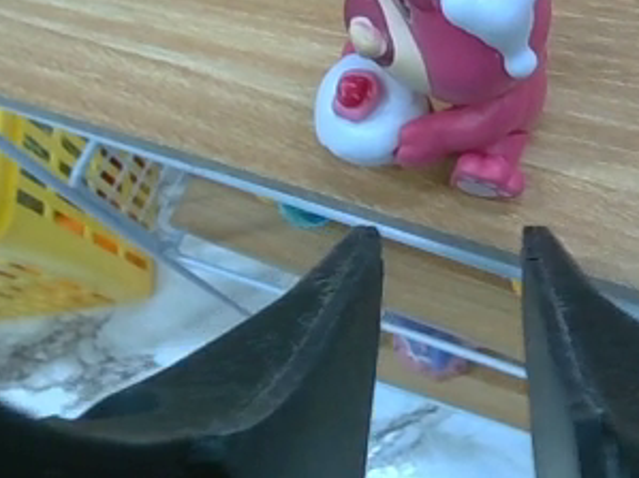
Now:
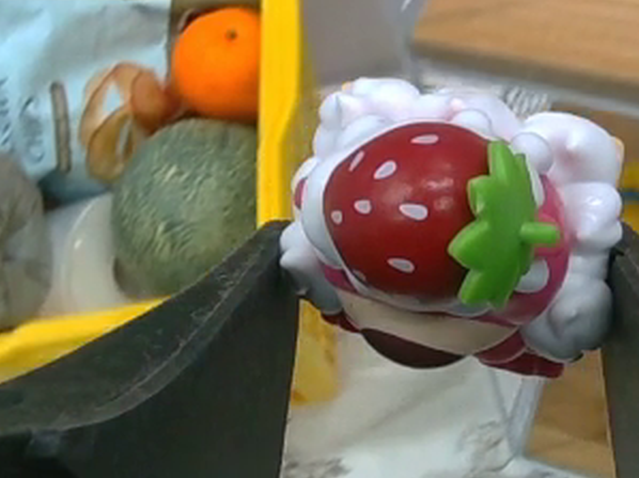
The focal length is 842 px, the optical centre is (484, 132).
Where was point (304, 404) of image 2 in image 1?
[117, 304]
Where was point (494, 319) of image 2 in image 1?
moved
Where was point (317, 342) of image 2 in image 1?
[107, 252]
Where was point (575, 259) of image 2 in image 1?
moved
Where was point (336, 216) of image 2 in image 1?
moved
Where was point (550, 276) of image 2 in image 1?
moved
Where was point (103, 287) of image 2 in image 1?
out of view
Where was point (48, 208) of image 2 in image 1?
out of view
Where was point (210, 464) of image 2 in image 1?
on the gripper
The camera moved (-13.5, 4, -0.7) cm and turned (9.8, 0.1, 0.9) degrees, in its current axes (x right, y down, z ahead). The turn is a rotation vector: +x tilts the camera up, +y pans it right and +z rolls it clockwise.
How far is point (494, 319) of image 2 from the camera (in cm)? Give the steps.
Match in image 1: it moved, so can't triangulate
Estimated depth ≈ 13.2 cm
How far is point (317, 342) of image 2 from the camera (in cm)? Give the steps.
Match in image 1: (107, 252)
Lens distortion: small
With the camera's turn undone = (107, 252) rotated by (-9.8, -0.1, -0.9) degrees = (93, 411)
Disparity in x = 93 - 317 = -224 px
Pixels from centre = 93 - 484 = -391 px
Depth = (focal length × move right - pixels from centre × move ahead) / disparity = (842 × (-13.5) - (-391) × (-0.7)) / (-224) = (-11367 - 273.7) / (-224) = -11640.7 / (-224) = 52.0 cm
